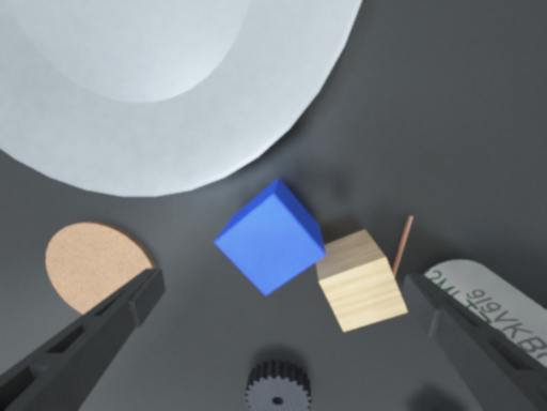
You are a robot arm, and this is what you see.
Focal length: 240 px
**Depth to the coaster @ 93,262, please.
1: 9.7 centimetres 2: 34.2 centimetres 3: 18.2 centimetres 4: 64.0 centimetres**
3

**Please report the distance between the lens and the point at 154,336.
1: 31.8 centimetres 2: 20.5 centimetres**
2

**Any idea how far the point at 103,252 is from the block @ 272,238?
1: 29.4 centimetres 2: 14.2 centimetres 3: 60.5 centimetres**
2

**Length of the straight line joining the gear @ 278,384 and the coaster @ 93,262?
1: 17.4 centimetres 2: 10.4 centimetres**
1

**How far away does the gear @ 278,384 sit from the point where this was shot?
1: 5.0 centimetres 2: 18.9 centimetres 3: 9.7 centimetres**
2

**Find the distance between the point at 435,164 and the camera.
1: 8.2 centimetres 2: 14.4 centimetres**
2

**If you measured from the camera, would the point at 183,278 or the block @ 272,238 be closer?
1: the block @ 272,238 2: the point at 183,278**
1

